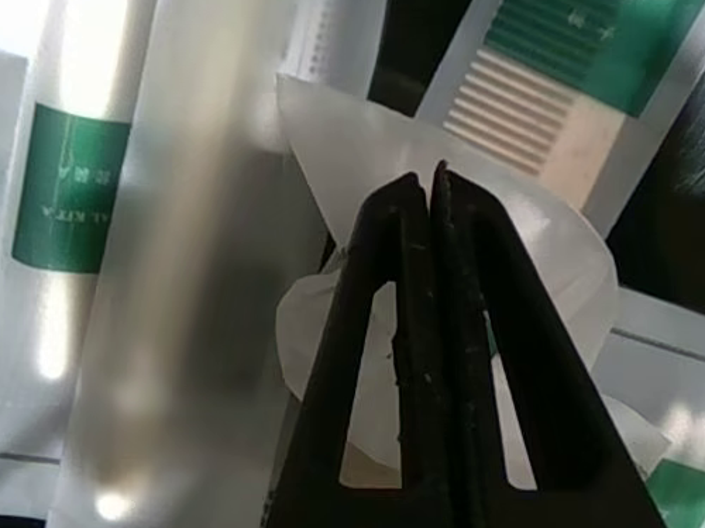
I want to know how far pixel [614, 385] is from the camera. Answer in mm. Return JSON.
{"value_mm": 162}
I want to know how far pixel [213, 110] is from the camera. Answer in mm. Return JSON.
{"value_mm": 155}
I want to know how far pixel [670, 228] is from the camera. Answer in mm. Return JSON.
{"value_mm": 156}
